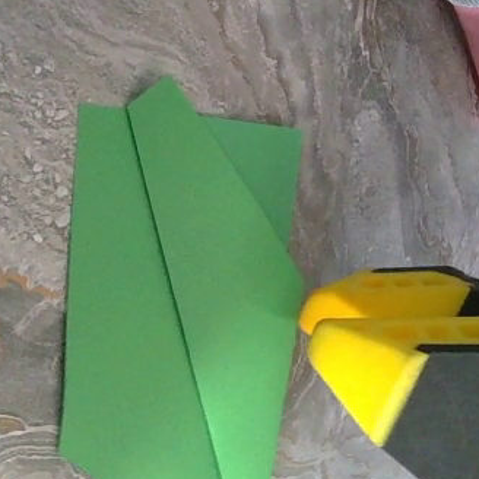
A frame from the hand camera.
Measured from the fingertips, the green sheet located at (187, 289) is 10 cm away.
